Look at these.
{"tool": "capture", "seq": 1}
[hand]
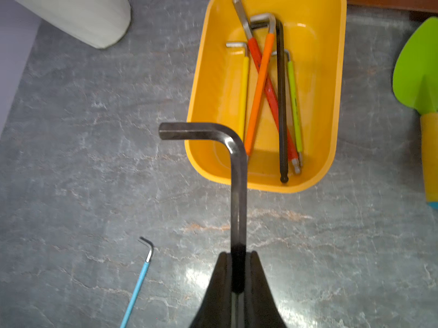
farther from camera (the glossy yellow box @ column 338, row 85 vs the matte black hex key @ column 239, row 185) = glossy yellow box
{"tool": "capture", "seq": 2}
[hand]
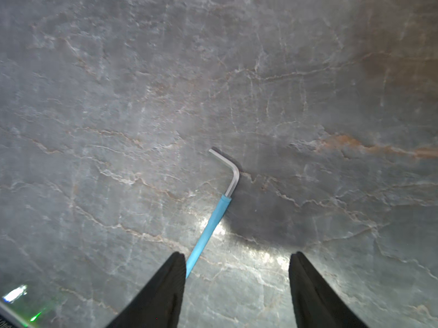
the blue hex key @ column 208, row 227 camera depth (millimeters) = 133
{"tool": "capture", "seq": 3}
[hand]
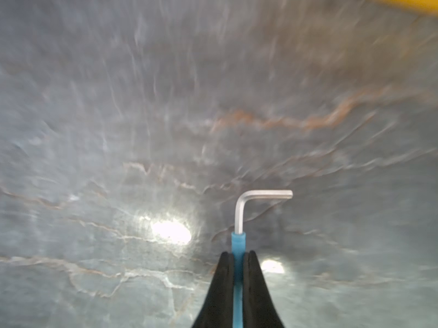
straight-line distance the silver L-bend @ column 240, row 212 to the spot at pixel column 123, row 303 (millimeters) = 88
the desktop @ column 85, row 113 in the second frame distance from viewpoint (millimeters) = 160
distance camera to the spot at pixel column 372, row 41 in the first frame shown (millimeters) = 235
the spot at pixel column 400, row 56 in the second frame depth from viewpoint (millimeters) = 101
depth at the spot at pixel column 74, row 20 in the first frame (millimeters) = 285
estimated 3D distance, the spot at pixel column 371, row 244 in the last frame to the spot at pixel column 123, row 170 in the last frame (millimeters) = 155
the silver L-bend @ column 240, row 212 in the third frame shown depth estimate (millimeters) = 108
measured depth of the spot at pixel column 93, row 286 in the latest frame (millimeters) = 118
